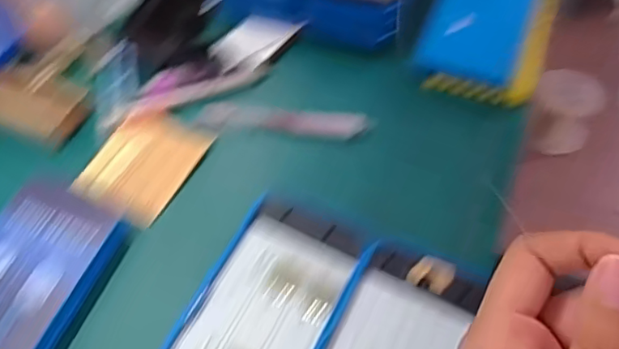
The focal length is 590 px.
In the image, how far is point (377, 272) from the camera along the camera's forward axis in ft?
1.324

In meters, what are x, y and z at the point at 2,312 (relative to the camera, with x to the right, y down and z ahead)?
(-0.199, 0.089, 0.383)

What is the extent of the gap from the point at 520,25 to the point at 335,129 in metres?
0.321

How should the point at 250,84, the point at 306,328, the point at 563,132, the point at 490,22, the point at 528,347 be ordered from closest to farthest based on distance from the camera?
the point at 528,347 < the point at 306,328 < the point at 250,84 < the point at 490,22 < the point at 563,132

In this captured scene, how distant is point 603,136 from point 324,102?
1.133 m

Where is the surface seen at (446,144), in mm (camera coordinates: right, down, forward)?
(108, -24, 472)

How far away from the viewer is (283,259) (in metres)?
0.412

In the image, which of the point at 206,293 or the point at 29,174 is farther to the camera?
the point at 29,174

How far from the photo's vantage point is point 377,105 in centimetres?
47.7

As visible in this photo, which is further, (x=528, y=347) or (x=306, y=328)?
(x=306, y=328)

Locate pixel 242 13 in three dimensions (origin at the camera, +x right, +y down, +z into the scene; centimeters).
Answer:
(-6.5, -15.5, 55.2)

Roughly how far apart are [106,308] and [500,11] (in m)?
0.511

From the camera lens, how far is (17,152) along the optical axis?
1.617 ft

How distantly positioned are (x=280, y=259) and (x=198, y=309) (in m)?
0.064

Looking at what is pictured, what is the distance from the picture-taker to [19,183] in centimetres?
50.0

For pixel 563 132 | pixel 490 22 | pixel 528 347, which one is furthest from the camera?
pixel 563 132

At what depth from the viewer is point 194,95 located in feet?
1.637

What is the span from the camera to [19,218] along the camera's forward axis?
41.5cm

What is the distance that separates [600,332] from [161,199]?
33.6cm

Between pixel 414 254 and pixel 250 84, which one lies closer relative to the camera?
pixel 414 254

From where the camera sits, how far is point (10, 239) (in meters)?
0.407

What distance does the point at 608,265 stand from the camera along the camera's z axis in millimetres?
190

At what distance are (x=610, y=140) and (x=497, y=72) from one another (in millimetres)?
830
